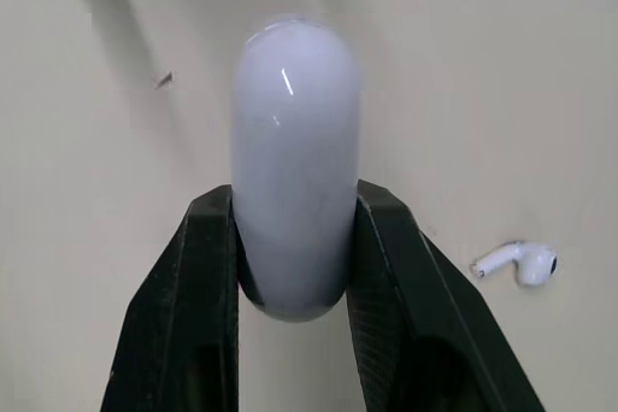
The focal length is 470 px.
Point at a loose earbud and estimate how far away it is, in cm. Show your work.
Pixel: (534, 265)
Edge pixels: (484, 255), (555, 269)
Apparent span = √((555 - 484)² + (269 - 255)²) = 72 px
Physical span ≈ 2.8 cm
Distance = focal length · physical span / apparent span = 470 · 2.8 / 72 = 18.3 cm
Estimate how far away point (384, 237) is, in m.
0.069
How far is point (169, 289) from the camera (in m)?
0.066
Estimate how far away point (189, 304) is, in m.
0.064
